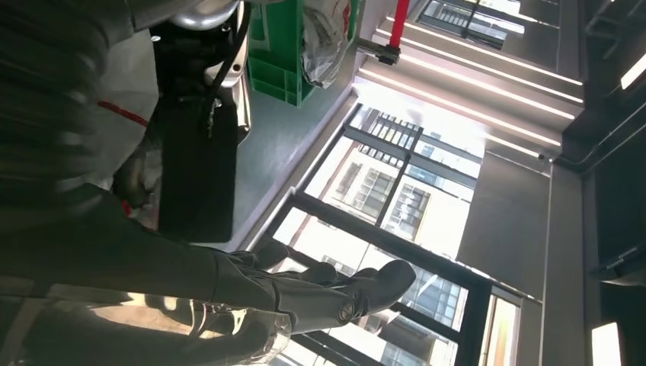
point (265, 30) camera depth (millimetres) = 537
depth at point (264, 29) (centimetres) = 54
